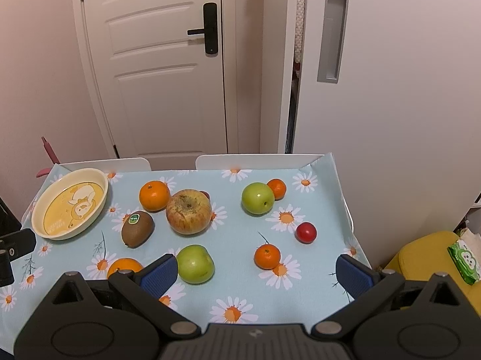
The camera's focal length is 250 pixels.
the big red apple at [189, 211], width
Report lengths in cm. Probably around 7.2 cm.
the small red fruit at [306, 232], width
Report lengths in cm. Probably around 3.5 cm.
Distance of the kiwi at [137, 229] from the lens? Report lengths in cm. 36.4 cm or so.
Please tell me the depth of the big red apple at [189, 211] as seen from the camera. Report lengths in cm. About 36.4 cm.
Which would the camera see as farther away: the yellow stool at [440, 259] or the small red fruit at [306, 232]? The yellow stool, it's more distant.
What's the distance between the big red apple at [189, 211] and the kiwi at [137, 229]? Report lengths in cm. That's roughly 9.5 cm.
